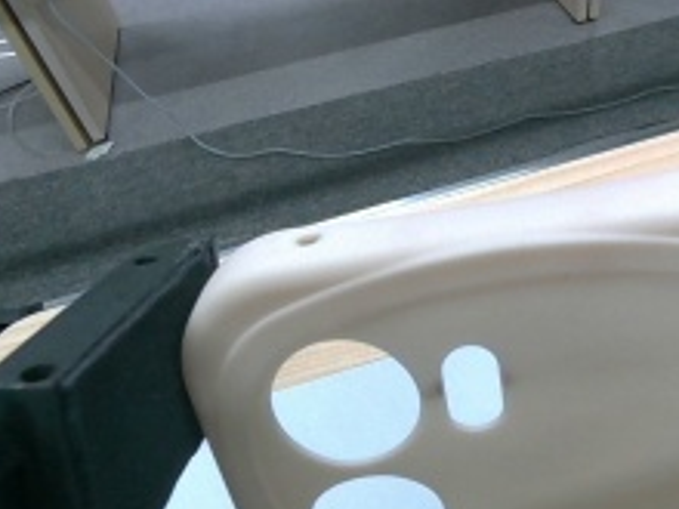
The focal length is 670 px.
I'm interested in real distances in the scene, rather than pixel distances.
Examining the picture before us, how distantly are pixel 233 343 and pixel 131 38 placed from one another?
2.055m

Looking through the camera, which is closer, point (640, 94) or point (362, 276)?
point (362, 276)

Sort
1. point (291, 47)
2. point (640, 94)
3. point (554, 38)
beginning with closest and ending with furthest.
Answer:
point (640, 94), point (554, 38), point (291, 47)

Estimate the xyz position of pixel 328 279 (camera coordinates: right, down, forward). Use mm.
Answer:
(-1, 3, 78)

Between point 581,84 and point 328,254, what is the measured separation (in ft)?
4.906

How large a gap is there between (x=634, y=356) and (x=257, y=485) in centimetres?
5.1

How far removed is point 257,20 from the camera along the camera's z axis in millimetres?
1903

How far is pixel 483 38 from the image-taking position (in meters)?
1.620

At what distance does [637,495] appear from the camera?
87mm

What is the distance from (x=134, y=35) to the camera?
1.977 m

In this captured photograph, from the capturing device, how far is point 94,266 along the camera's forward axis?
138.5cm

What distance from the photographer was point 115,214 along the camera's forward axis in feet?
4.810

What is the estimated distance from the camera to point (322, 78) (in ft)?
5.393

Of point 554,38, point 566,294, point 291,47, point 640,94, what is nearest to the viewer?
point 566,294

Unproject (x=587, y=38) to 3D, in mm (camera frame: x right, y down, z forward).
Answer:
(605, -528, 1533)

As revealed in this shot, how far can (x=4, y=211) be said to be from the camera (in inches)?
60.82

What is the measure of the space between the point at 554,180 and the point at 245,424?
0.932 ft

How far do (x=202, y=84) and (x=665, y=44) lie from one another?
1.134 meters

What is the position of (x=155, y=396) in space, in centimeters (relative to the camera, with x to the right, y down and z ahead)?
(-2.1, 1.6, 8.3)

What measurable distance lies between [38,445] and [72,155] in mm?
1676

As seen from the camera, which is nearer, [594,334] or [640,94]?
[594,334]

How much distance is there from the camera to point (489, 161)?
1327 millimetres
